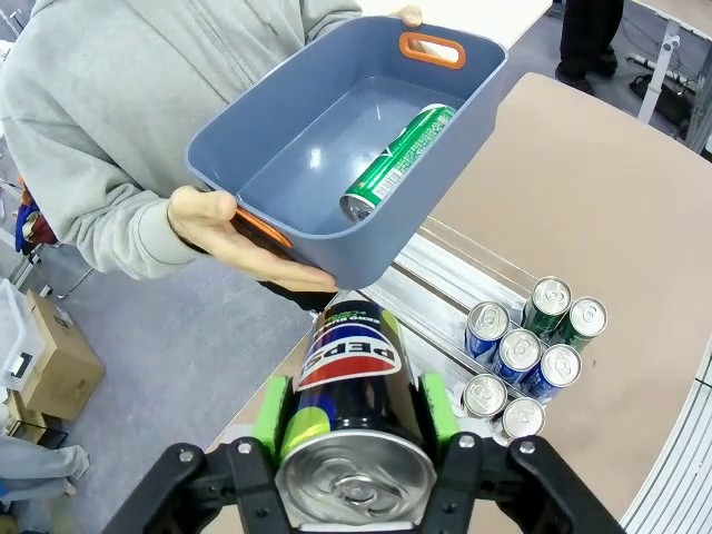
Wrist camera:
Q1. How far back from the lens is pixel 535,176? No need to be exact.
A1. 0.69 m

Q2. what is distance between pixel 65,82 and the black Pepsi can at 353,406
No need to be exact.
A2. 0.49 m

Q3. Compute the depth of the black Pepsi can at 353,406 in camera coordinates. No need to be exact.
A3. 0.11 m

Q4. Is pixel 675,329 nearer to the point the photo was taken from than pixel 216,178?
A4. Nope

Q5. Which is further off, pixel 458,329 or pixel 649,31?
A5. Pixel 649,31

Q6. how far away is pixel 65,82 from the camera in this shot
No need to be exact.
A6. 0.34 m

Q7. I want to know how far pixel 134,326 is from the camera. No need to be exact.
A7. 1.84 m

